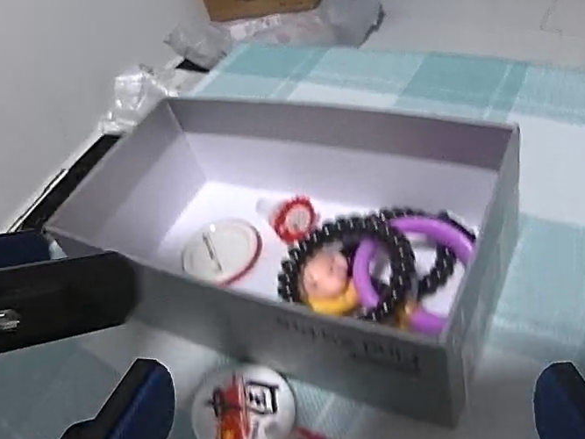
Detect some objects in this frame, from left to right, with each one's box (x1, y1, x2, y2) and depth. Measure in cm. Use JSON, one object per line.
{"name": "gray cardboard box", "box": [46, 98, 519, 426], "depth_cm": 29.0}
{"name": "white plastic bag", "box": [98, 65, 204, 134], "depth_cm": 102.8}
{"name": "round badge", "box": [182, 220, 261, 286], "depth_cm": 26.1}
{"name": "black beaded bracelet", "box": [278, 214, 416, 322], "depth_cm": 20.9}
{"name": "purple ring", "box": [352, 216, 474, 335], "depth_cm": 18.9}
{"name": "black beaded bracelet", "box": [380, 207, 475, 299], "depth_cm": 22.3}

